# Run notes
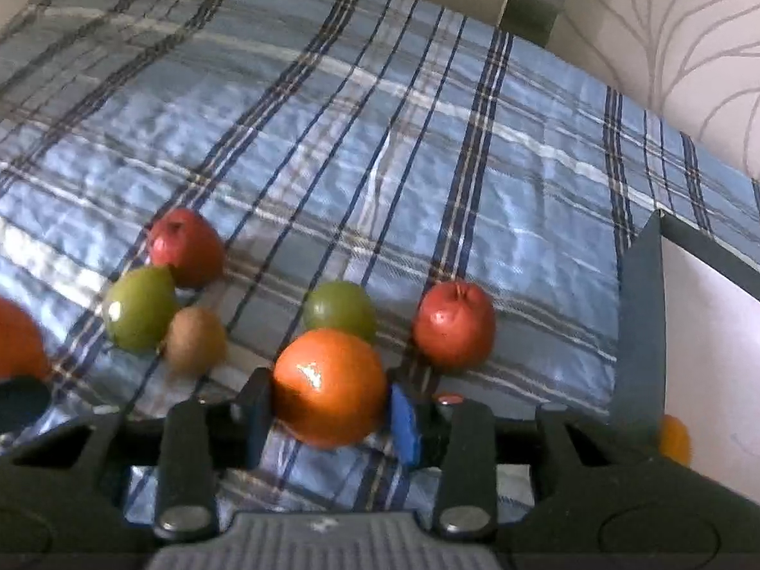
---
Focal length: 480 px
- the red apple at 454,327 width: 3.1 centimeters
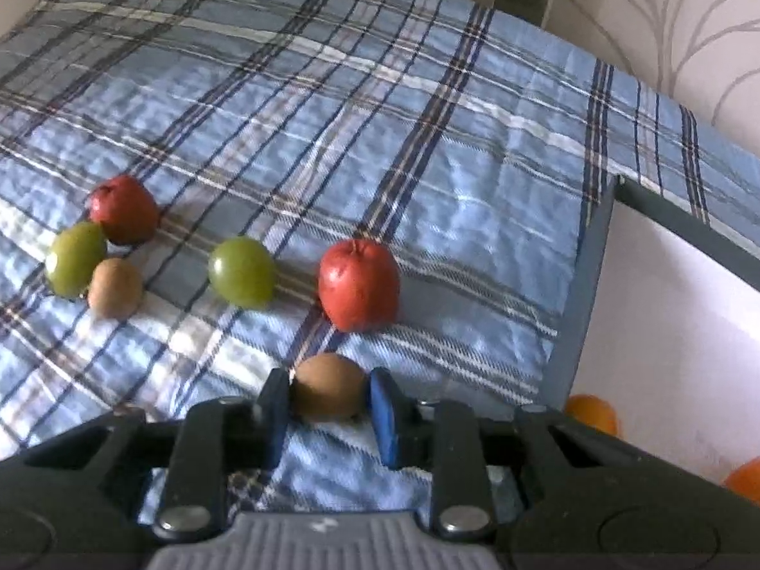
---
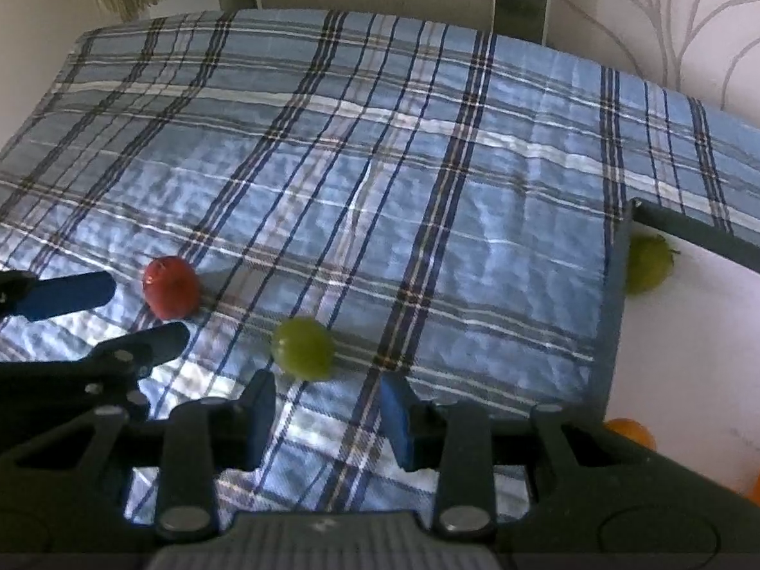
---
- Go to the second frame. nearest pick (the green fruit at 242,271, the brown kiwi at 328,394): the brown kiwi
